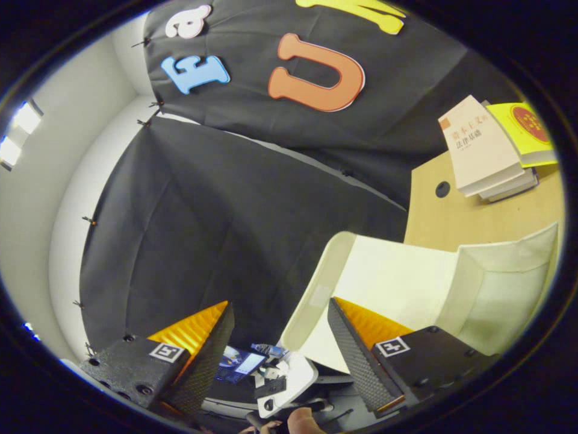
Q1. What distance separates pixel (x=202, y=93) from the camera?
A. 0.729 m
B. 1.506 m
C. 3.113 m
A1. A

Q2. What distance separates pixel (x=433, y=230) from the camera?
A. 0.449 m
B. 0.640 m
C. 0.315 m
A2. A

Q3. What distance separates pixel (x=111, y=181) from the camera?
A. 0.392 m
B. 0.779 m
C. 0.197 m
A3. B

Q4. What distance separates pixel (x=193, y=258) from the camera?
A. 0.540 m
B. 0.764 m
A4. B

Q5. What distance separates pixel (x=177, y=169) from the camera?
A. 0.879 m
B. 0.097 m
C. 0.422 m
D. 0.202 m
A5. A

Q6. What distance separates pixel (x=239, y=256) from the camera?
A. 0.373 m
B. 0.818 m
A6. B

